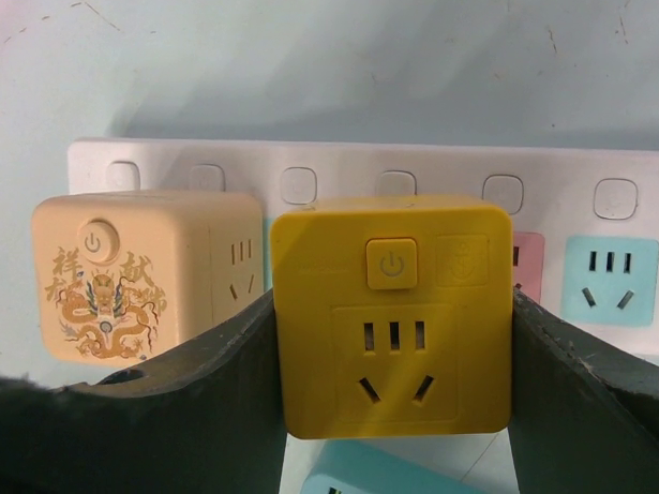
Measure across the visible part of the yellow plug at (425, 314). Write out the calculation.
True size ≈ 5.7 cm
Edge pixels: (277, 321), (511, 311)
Apparent size = √((511 - 277)² + (321 - 311)²) = 234 px
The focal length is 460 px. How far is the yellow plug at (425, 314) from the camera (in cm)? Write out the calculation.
Depth = focal length · true size / apparent size = 460 · 5.7 / 234 = 11.2 cm
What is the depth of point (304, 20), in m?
0.215
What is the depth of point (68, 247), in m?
0.146
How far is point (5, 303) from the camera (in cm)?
26.2
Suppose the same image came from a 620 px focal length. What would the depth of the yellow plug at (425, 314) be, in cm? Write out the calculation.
Depth = focal length · true size / apparent size = 620 · 5.7 / 234 = 15.1 cm
